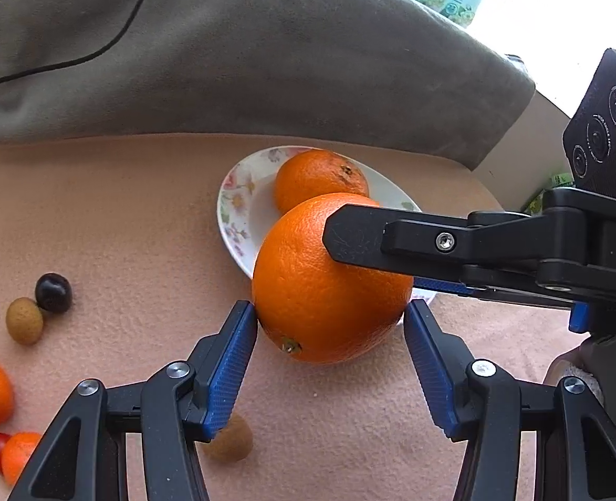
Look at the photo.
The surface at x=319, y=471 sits 5.8 inches from the camera.
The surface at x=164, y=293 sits 7.4 inches from the camera.
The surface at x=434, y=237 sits 3.1 inches from the camera.
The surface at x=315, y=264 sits 4.2 inches from the camera.
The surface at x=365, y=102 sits 12.0 inches from the camera.
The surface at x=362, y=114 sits 12.5 inches from the camera.
